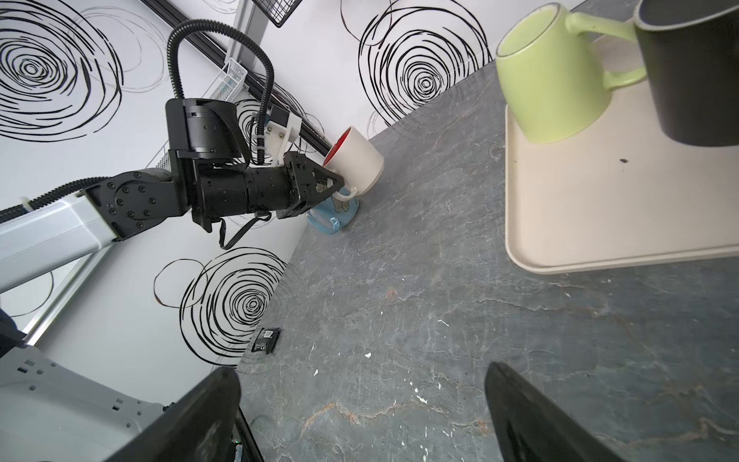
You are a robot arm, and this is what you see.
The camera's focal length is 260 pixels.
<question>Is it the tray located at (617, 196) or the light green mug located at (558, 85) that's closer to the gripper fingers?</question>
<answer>The tray</answer>
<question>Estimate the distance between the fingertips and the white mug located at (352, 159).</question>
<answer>35.1 centimeters</answer>
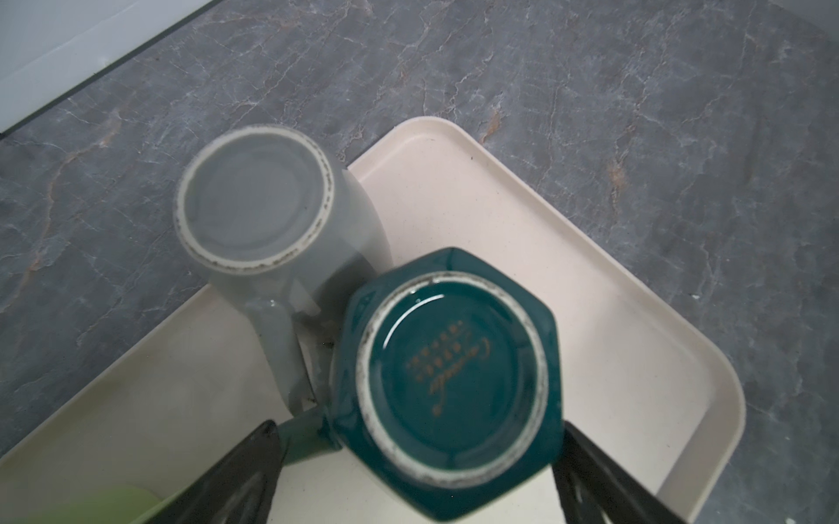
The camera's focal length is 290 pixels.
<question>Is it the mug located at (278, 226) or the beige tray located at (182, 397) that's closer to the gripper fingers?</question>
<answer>The mug</answer>
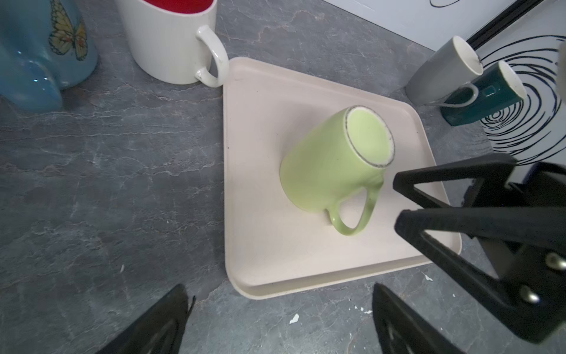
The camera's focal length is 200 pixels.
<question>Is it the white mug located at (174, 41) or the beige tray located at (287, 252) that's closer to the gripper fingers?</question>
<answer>The beige tray</answer>
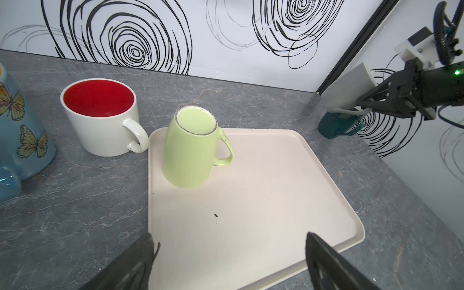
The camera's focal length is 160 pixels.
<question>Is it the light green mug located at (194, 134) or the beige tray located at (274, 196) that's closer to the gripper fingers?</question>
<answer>The light green mug</answer>
